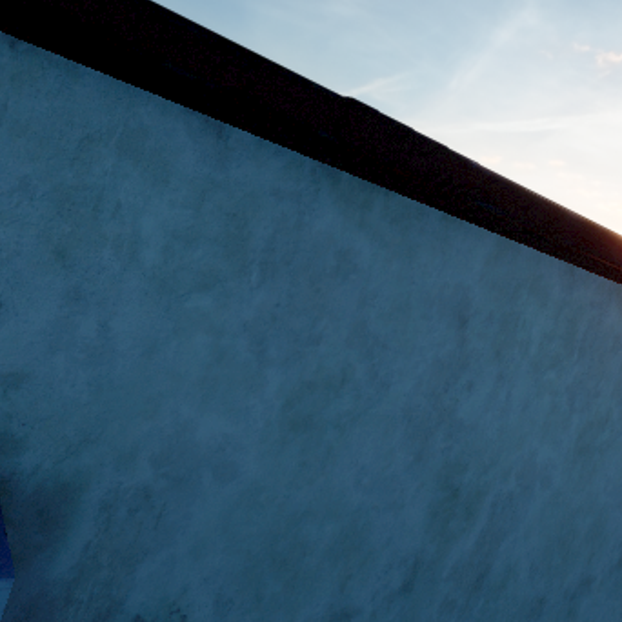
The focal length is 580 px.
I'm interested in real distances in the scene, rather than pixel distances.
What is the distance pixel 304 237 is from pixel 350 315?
480 mm

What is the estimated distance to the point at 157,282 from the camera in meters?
2.11

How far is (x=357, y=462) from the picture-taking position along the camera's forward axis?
3080 mm

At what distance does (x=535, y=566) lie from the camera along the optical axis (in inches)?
176

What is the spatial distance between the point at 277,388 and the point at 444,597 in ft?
6.80

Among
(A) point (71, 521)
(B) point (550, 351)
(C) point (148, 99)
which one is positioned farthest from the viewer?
(B) point (550, 351)

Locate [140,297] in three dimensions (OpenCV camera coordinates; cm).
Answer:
(-63, -6, 210)

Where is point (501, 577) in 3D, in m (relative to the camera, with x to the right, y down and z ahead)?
(1.18, 1.65, 4.24)

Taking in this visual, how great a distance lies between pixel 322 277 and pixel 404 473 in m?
1.31

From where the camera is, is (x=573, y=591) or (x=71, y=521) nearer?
(x=71, y=521)

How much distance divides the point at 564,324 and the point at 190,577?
101 inches

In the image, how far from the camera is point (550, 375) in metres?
3.87

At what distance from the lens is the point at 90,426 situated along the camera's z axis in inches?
84.9

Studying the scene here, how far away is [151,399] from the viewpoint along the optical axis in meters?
2.27

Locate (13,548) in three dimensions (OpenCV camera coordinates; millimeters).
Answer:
(-1070, 832, 2145)

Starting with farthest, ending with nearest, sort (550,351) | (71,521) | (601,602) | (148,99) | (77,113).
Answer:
(601,602) > (550,351) > (71,521) > (148,99) > (77,113)

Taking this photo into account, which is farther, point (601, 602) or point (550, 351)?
point (601, 602)

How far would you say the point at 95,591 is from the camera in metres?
2.42

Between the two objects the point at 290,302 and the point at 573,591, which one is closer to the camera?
the point at 290,302

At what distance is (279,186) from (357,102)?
1.50 feet

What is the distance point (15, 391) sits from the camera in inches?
76.7

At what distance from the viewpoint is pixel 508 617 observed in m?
4.45

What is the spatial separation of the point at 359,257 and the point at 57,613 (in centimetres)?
185
